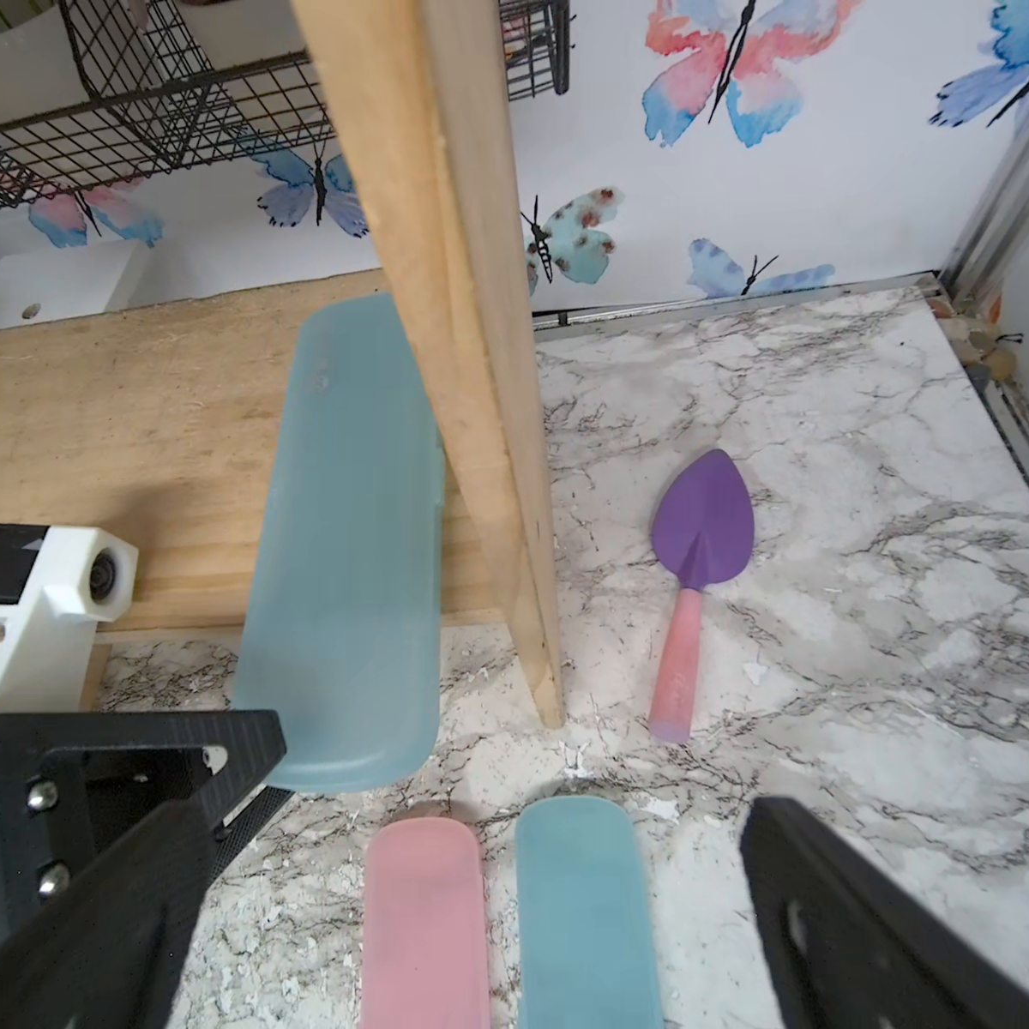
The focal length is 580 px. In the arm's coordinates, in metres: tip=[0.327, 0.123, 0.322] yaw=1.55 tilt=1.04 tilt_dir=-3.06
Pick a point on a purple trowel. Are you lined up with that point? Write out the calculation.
Purple trowel: pixel (704, 516)
Where the gripper would land if it went straight down: (550, 890)
Error right in the picture: about 0.137 m
Error up in the picture: about 0.232 m
Picture right, in the arm's axes = (cos(yaw), sin(yaw)) = (cos(1.55), sin(1.55)) = (0.021, 1.000)
Picture up, in the arm's axes = (-sin(yaw), cos(yaw)) = (-1.000, 0.021)
Move = error right * picture right + error up * picture up = 0.137 * (0.021, 1.000) + 0.232 * (-1.000, 0.021) = (-0.229, 0.142) m
Target = tip + move = (0.327, 0.123) + (-0.229, 0.142) = (0.098, 0.265) m
Distance to move = sqrt((-0.229)^2 + 0.142^2) = 0.269 m
Lined up (within 0.02 m)? 0.269 >= 0.02, so no
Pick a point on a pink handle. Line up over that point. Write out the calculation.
Pink handle: pixel (681, 655)
Where the gripper would land if it went straight down: (550, 890)
Error right in the picture: about 0.097 m
Error up in the picture: about 0.124 m
Picture right, in the arm's axes = (cos(yaw), sin(yaw)) = (cos(1.55), sin(1.55)) = (0.021, 1.000)
Picture up, in the arm's axes = (-sin(yaw), cos(yaw)) = (-1.000, 0.021)
Move = error right * picture right + error up * picture up = 0.097 * (0.021, 1.000) + 0.124 * (-1.000, 0.021) = (-0.122, 0.100) m
Target = tip + move = (0.327, 0.123) + (-0.122, 0.100) = (0.205, 0.223) m
Distance to move = sqrt((-0.122)^2 + 0.100^2) = 0.158 m
Lined up already (within 0.02 m)? 0.158 >= 0.02, so no
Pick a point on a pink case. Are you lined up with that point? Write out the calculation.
Pink case: pixel (424, 873)
Where the gripper would land if it went straight down: (550, 890)
Error right in the picture: about -0.079 m
Error up in the picture: about 0.008 m
Picture right, in the arm's axes = (cos(yaw), sin(yaw)) = (cos(1.55), sin(1.55)) = (0.021, 1.000)
Picture up, in the arm's axes = (-sin(yaw), cos(yaw)) = (-1.000, 0.021)
Move = error right * picture right + error up * picture up = -0.079 * (0.021, 1.000) + 0.008 * (-1.000, 0.021) = (-0.010, -0.079) m
Target = tip + move = (0.327, 0.123) + (-0.010, -0.079) = (0.317, 0.044) m
Distance to move = sqrt((-0.010)^2 + (-0.079)^2) = 0.080 m
Lined up (within 0.02 m)? 0.080 >= 0.02, so no
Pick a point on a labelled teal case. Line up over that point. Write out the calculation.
Labelled teal case: pixel (338, 658)
Where the gripper would land if it went straight down: (550, 890)
Error right in the picture: about -0.058 m
Error up in the picture: about 0.059 m
Picture right, in the arm's axes = (cos(yaw), sin(yaw)) = (cos(1.55), sin(1.55)) = (0.021, 1.000)
Picture up, in the arm's axes = (-sin(yaw), cos(yaw)) = (-1.000, 0.021)
Move = error right * picture right + error up * picture up = -0.058 * (0.021, 1.000) + 0.059 * (-1.000, 0.021) = (-0.060, -0.057) m
Target = tip + move = (0.327, 0.123) + (-0.060, -0.057) = (0.267, 0.066) m
Distance to move = sqrt((-0.060)^2 + (-0.057)^2) = 0.083 m
Lined up already (within 0.02 m)? 0.083 >= 0.02, so no
